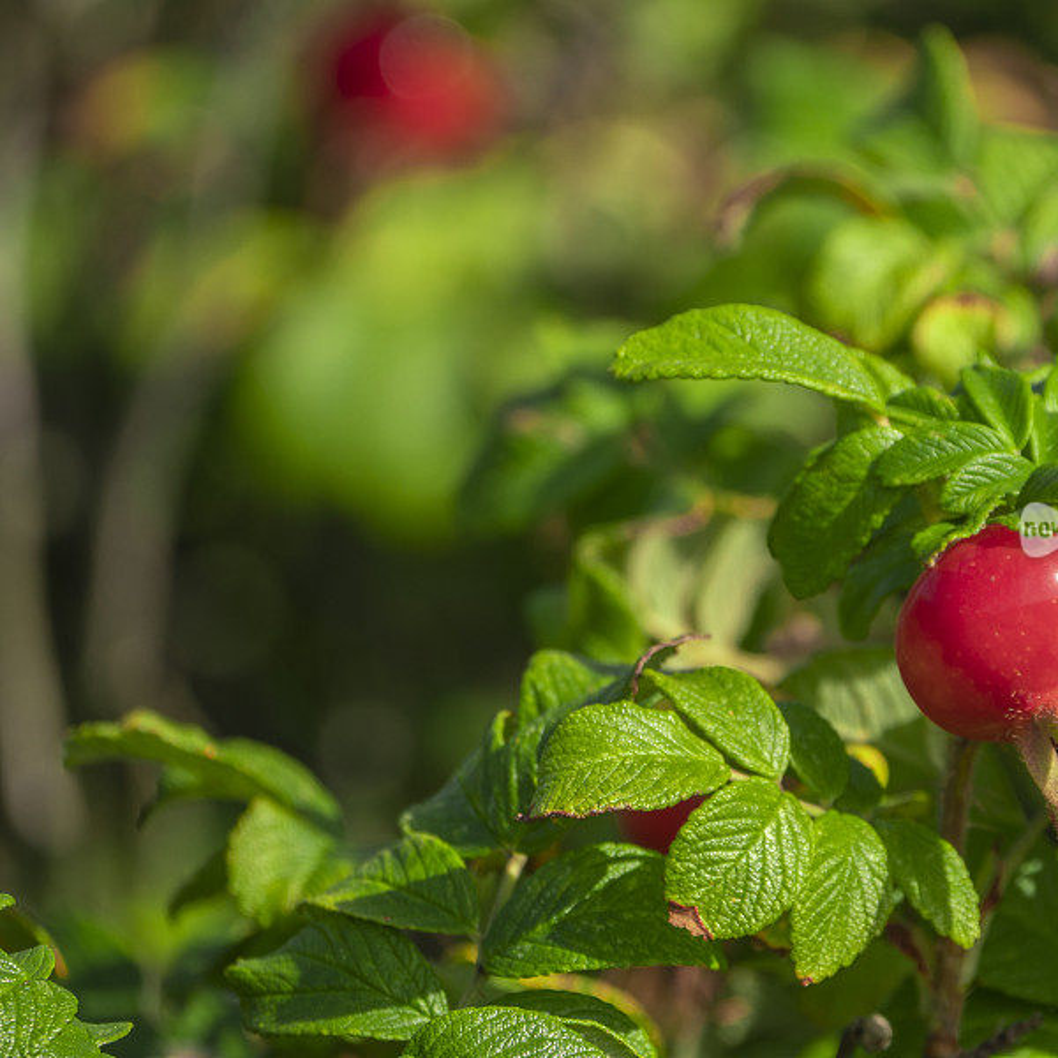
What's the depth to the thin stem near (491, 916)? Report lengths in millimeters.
214 millimeters
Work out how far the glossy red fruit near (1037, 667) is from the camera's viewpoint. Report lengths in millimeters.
201 millimeters
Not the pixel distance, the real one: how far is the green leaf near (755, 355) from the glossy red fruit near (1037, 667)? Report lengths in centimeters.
3.7 centimeters
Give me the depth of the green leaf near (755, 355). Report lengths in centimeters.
20.7 centimeters
